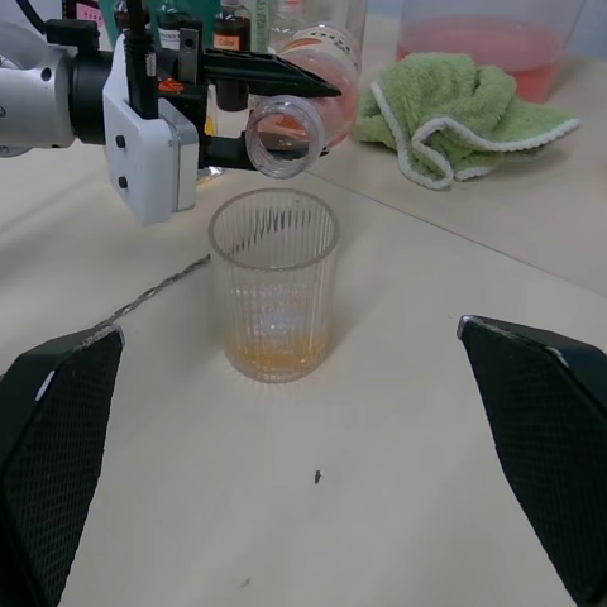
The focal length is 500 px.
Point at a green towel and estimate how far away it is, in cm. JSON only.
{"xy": [450, 114], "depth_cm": 40.6}
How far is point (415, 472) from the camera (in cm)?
25.5
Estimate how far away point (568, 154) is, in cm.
44.3
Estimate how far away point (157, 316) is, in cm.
33.7
